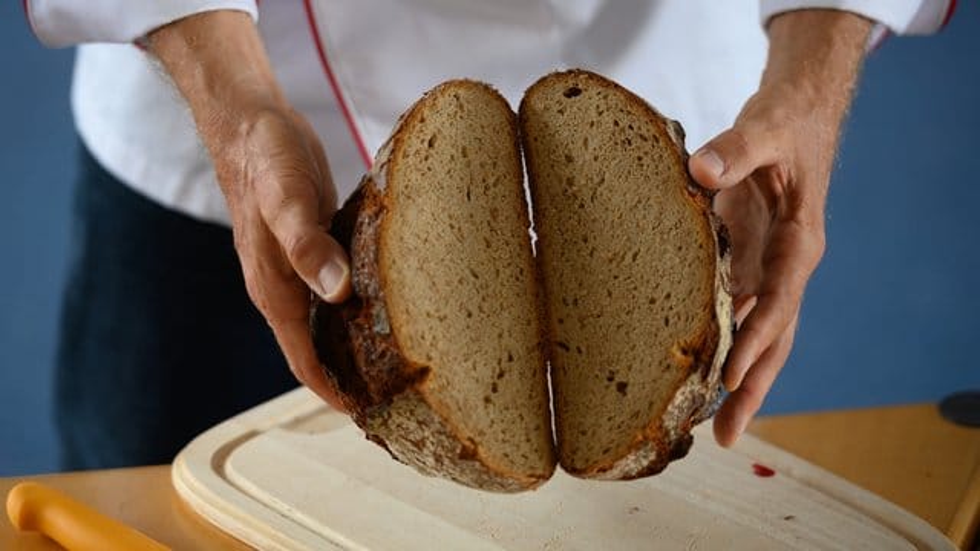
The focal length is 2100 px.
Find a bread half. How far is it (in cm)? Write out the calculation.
Position in the image: (446, 299)
Edges: (434, 91), (455, 479)
Span in pixels = √((455 - 434)² + (479 - 91)²) = 389 px
Real span ≈ 21.2 cm
Depth = focal length × real span / span in pixels = 2100 × 21.2 / 389 = 114.4 cm
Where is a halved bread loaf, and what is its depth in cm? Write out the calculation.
Position in the image: (492, 291)
Edges: (458, 481), (608, 83)
Span in pixels = √((608 - 458)² + (481 - 83)²) = 425 px
Real span ≈ 23.4 cm
Depth = focal length × real span / span in pixels = 2100 × 23.4 / 425 = 115.6 cm
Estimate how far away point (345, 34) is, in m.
1.337
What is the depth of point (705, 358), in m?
1.136
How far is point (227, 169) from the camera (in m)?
1.182
